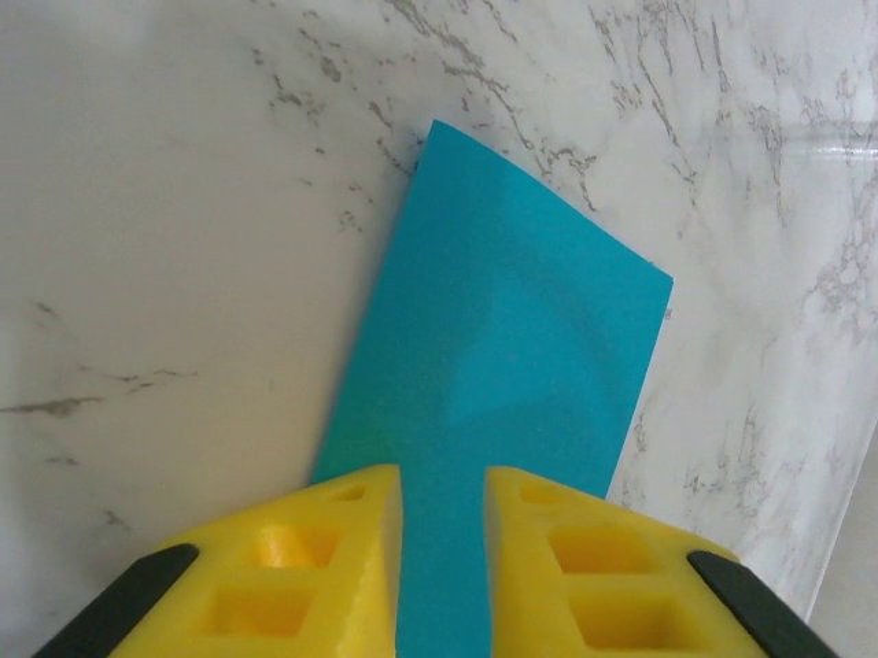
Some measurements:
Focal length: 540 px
fingertip centering move for the teal paper sheet seen at (513,321) (inches; positive means right and up):
(1, 1)
the teal paper sheet seen at (513,321) forward distance from tips along the gripper's pointing direction (inches):
1
